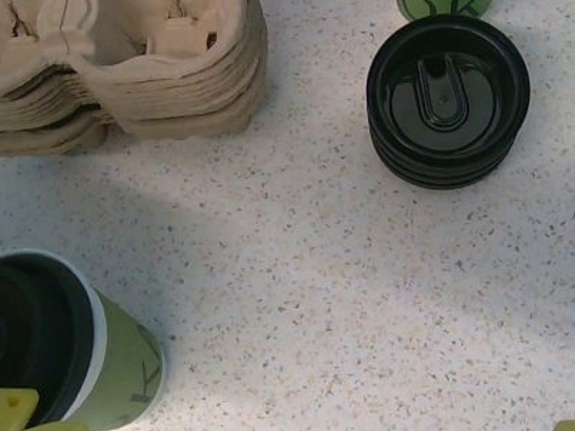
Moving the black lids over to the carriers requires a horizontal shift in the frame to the left.
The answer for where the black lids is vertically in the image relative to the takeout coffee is up.
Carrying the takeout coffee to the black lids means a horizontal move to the right in the frame.
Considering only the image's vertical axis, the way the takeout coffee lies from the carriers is down.
